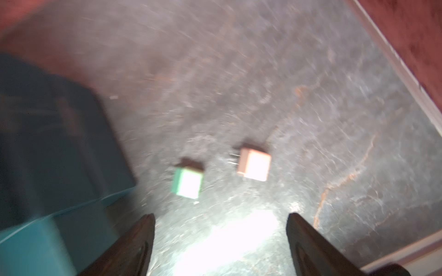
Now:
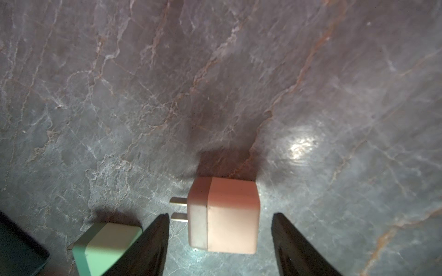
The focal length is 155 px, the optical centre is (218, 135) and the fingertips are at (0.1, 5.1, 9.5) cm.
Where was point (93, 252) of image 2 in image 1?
[188, 170]
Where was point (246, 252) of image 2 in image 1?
[262, 179]
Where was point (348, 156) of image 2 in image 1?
[306, 150]
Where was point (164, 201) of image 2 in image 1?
[221, 158]
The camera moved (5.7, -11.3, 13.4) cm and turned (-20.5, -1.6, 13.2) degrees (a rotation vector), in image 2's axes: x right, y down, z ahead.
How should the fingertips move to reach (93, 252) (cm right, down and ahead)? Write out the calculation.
In image 1: (188, 170)
Lens distortion: small
Without the rotation = (188, 170) rotated by (20.5, 1.6, -13.2) degrees = (195, 120)
Shift in y = 120 - 252 = -132 px
Pixels from centre = 120 - 135 = -15 px
Depth = (focal length · move down - pixels from centre · move ahead) / shift = (155 · (-11.3) - (-15) · 13.4) / (-132) = (-1751.5 - (-201)) / (-132) = -1550.5 / (-132) = 11.7 cm
Right of the camera ≈ -9.4 cm
Down from the camera ≈ 8.3 cm
Offset = (right, down, depth) - fingertips = (-9.4, 8.3, 11.7) - (0.1, 5.1, 9.5) = (-9.5, 3.2, 2.2) cm
Between the fingers? no
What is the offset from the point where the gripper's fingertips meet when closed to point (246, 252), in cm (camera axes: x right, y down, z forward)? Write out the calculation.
In image 1: (262, 179)
Lens distortion: small
Without the rotation = (262, 179) rotated by (20.5, 1.6, -13.2) degrees = (268, 112)
Shift in y = 112 - 252 = -140 px
Pixels from centre = 112 - 135 = -23 px
Depth = (focal length · move down - pixels from centre · move ahead) / shift = (155 · (-11.3) - (-23) · 13.4) / (-140) = (-1751.5 - (-308.2)) / (-140) = -1443.3 / (-140) = 10.3 cm
Right of the camera ≈ 1.9 cm
Down from the camera ≈ 7.3 cm
Offset = (right, down, depth) - fingertips = (1.9, 7.3, 10.3) - (0.1, 5.1, 9.5) = (1.8, 2.2, 0.8) cm
Between the fingers? no
